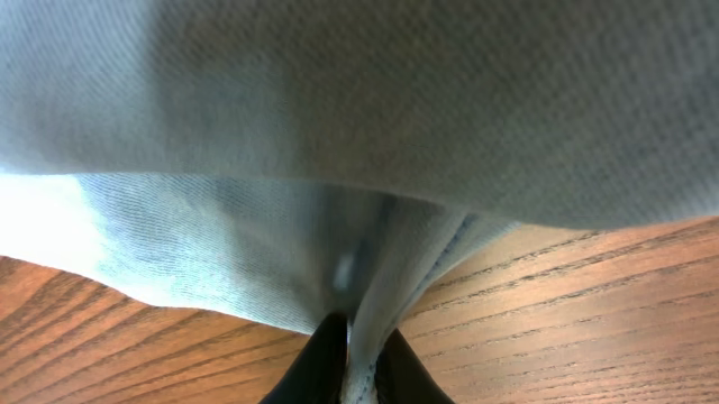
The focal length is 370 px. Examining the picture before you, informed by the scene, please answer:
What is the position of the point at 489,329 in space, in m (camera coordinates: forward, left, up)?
(0.090, -0.033, -0.032)

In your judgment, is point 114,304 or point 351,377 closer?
point 351,377

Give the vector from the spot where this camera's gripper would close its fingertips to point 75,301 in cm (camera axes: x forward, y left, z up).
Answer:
(1.4, 8.4, 0.4)

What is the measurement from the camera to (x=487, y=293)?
0.274 feet

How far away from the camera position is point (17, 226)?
88 millimetres

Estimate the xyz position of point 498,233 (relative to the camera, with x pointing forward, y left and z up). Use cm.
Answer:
(7.1, -2.8, -0.7)

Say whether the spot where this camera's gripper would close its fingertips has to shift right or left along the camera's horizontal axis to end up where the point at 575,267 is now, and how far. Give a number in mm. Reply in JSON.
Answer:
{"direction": "right", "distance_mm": 46}

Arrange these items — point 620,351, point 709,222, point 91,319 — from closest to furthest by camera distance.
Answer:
1. point 709,222
2. point 620,351
3. point 91,319

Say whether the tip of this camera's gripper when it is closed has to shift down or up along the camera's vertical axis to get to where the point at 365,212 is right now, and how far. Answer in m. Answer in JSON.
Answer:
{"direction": "up", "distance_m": 0.032}

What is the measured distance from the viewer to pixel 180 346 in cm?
11.4

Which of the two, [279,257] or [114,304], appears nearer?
[279,257]

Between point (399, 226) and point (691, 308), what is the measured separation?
0.219 feet

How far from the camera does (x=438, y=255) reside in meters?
0.07

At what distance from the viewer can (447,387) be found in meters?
0.11

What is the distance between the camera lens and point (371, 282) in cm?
8.0

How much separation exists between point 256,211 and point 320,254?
0.055ft

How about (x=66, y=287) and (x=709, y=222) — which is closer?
(x=709, y=222)

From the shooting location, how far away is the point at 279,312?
0.09m

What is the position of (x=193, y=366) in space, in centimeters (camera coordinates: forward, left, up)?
(12.0, 5.4, -5.5)

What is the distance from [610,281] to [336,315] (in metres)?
0.06

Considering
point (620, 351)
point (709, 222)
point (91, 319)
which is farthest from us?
point (91, 319)

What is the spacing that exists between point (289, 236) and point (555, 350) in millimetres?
72

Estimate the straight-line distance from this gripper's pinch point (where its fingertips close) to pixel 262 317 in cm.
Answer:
2.5

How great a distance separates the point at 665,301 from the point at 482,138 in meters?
0.07

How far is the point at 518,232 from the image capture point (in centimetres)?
7.3

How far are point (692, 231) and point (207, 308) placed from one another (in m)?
0.11

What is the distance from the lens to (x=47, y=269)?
0.10 metres
